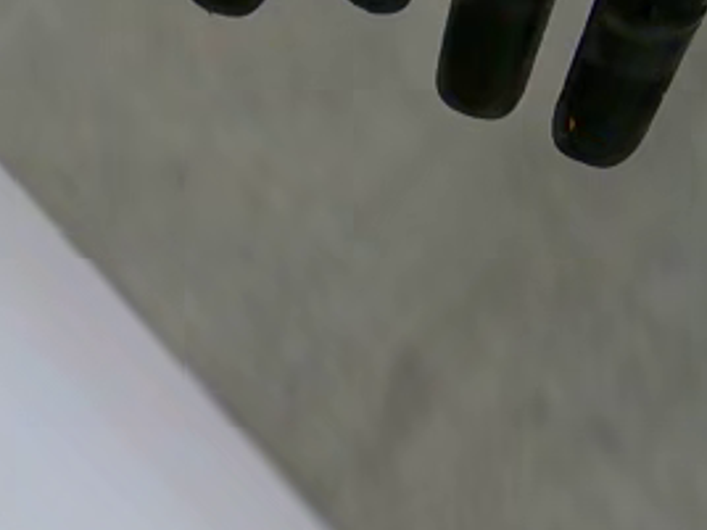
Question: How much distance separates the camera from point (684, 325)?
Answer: 0.641 m

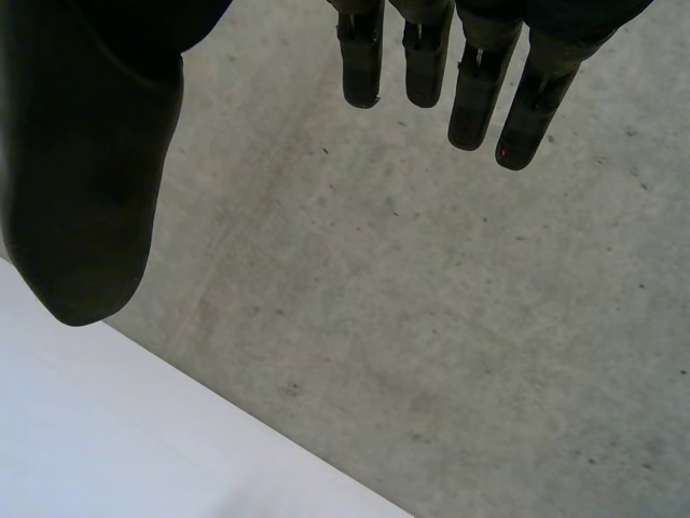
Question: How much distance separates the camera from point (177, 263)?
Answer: 0.699 m

